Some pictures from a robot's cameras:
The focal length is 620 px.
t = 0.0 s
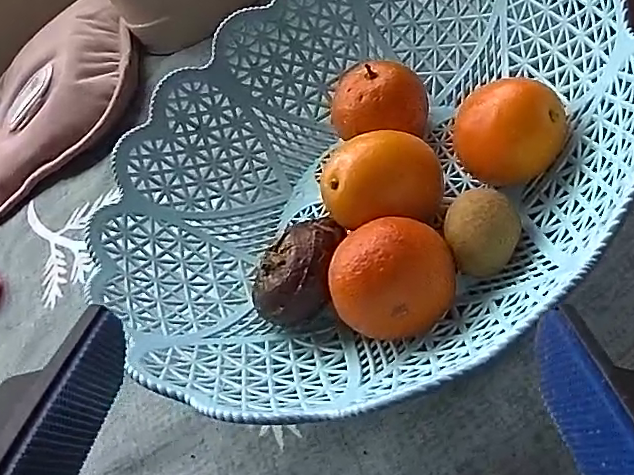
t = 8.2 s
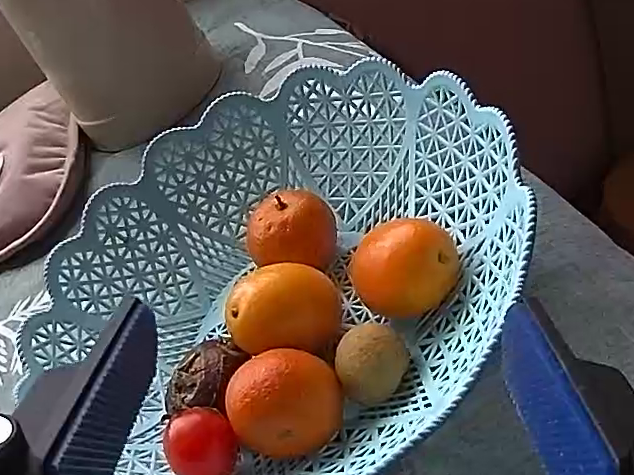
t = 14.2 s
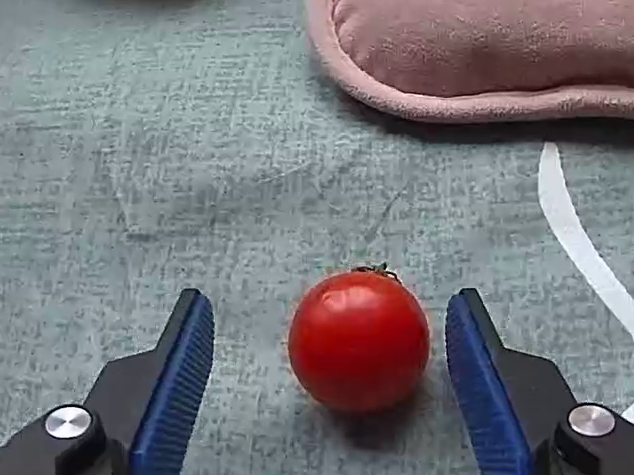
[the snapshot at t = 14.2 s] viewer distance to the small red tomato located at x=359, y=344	11 cm
